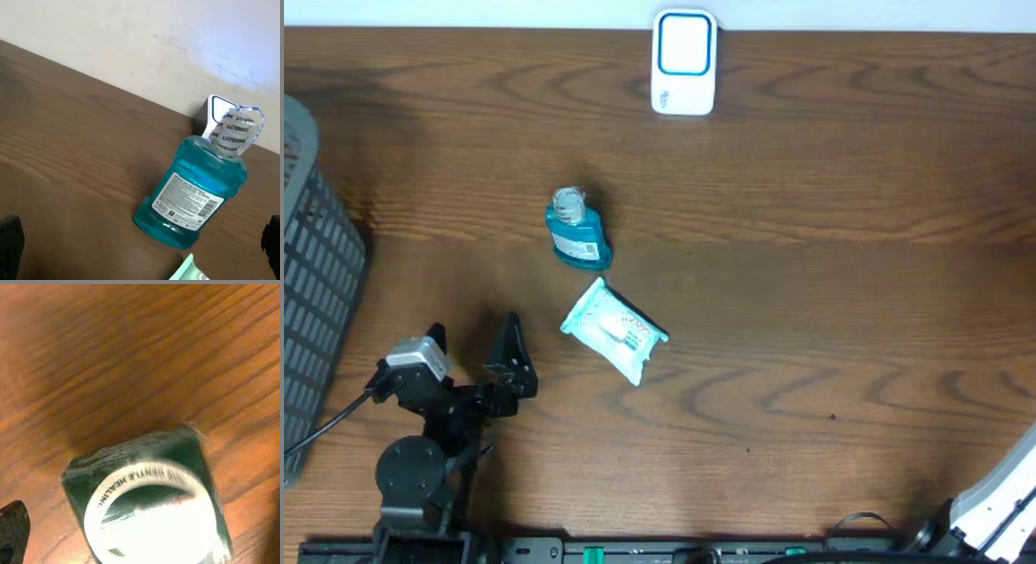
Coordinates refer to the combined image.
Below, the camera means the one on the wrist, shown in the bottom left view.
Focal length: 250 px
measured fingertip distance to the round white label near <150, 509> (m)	0.01
